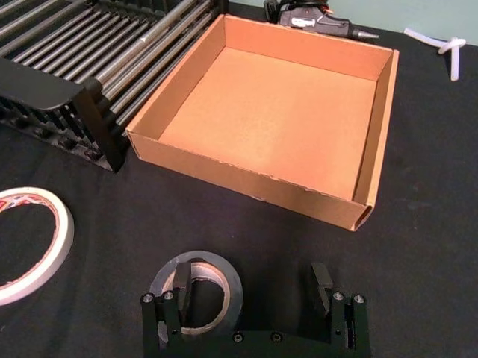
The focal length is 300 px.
Operator: Does the brown box at pixel <271, 112> fit in 9.7 cm of space side to side? (Y/N)
Robot: N
Operator: Which one's further back, the brown box at pixel <271, 112> or the white tape at pixel <12, 198>?
Robot: Of the brown box at pixel <271, 112> and the white tape at pixel <12, 198>, the one farther from the camera is the brown box.
